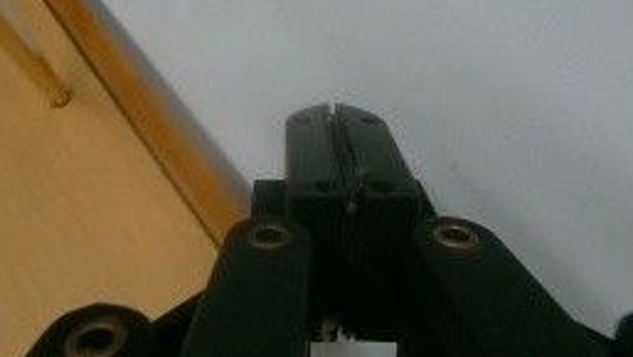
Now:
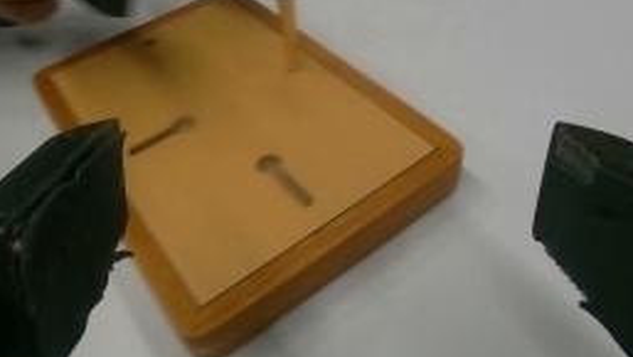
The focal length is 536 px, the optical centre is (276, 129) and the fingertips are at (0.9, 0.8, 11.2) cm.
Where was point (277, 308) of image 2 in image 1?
out of view
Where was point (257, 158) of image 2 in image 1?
out of view
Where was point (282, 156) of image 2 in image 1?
out of view
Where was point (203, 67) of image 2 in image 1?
out of view
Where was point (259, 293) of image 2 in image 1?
out of view
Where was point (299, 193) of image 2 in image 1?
out of view
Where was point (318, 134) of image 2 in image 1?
[64, 250]
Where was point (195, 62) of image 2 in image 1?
out of view
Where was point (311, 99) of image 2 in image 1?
[72, 169]
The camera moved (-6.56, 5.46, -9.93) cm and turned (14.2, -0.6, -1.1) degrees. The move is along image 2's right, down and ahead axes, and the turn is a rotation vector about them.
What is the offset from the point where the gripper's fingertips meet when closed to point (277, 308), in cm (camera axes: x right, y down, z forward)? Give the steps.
In image 1: out of view, so can't triangulate
Depth by eye ≈ 17.5 cm
Right of the camera = (x - centre x) · depth / focal length = (277 - 276) · 17.5 / 536 = 0.0 cm
Down from the camera = (y - centre y) · depth / focal length = (308 - 129) · 17.5 / 536 = 5.8 cm
From the fingertips = (right, down, depth) - fingertips = (0.0, 5.8, 17.5) - (0.9, 0.8, 11.2) = (-0.9, 5.0, 6.3) cm
Is that point where the fingertips would close? no
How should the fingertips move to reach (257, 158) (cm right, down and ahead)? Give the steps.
In image 1: out of view, so can't triangulate
Depth by eye ≈ 20.7 cm
Right of the camera = (x - centre x) · depth / focal length = (257 - 276) · 20.7 / 536 = -0.7 cm
Down from the camera = (y - centre y) · depth / focal length = (158 - 129) · 20.7 / 536 = 1.1 cm
From the fingertips = (right, down, depth) - fingertips = (-0.7, 1.1, 20.7) - (0.9, 0.8, 11.2) = (-1.6, 0.3, 9.5) cm
Is that point where the fingertips would close? no
